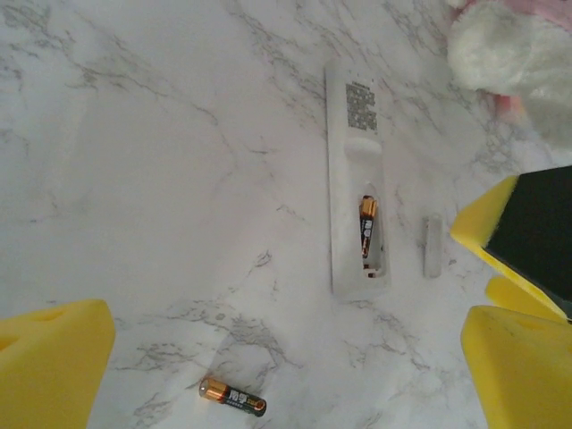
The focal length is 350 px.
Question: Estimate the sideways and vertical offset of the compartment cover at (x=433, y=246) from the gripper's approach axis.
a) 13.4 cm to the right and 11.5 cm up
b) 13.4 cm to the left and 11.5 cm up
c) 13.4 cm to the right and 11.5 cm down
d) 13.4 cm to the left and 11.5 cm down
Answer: c) 13.4 cm to the right and 11.5 cm down

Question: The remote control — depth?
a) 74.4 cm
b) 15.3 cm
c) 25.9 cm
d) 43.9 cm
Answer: c) 25.9 cm

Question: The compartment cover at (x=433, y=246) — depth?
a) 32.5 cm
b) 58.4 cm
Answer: a) 32.5 cm

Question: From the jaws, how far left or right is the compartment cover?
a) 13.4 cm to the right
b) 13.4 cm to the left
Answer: a) 13.4 cm to the right

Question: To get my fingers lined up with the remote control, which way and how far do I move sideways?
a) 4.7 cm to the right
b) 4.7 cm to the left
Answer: a) 4.7 cm to the right

